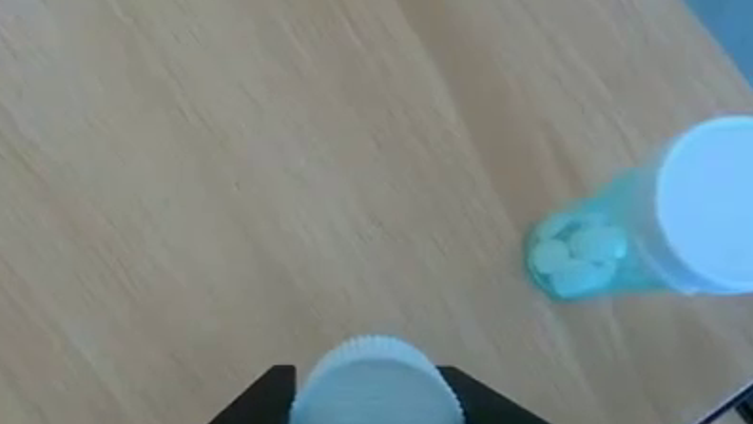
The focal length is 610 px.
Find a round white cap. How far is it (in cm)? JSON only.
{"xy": [740, 179], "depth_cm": 8.8}
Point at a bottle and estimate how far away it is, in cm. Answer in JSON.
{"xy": [708, 223], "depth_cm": 8.8}
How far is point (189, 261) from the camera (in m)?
0.146
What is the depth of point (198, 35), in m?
0.150
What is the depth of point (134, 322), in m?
0.145
